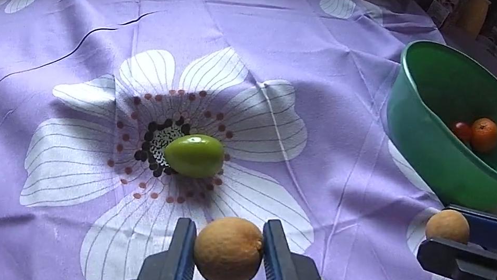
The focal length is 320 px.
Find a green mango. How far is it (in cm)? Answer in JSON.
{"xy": [193, 154], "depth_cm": 23.2}
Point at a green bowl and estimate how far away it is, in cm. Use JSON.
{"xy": [440, 88], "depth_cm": 34.5}
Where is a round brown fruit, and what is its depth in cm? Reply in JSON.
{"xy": [227, 246], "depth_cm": 10.3}
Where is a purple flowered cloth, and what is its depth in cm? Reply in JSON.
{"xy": [12, 178], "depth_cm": 20.0}
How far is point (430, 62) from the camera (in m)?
0.327
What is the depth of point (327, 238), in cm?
22.7
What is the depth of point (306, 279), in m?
0.086
